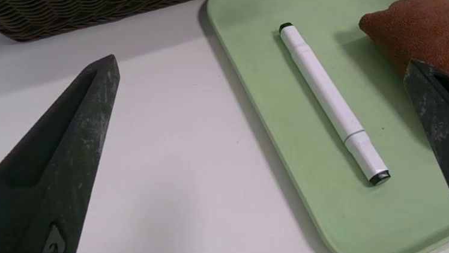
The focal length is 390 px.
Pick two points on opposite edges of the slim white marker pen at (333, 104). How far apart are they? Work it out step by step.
Actual size ≈ 14.9 cm
Opposite edges: (281, 26), (384, 181)
Size in pixels = sqrt((384 - 281)^2 + (181 - 26)^2) = 186 px
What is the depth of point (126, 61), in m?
0.326
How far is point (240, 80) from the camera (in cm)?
30.9
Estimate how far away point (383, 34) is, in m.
0.308
